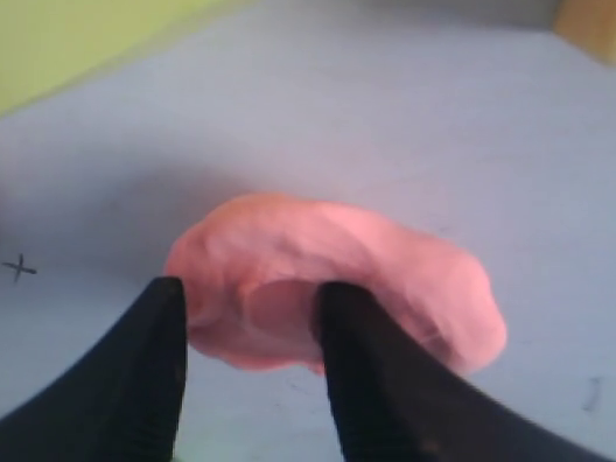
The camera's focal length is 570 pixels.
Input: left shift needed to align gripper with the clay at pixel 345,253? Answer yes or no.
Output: no
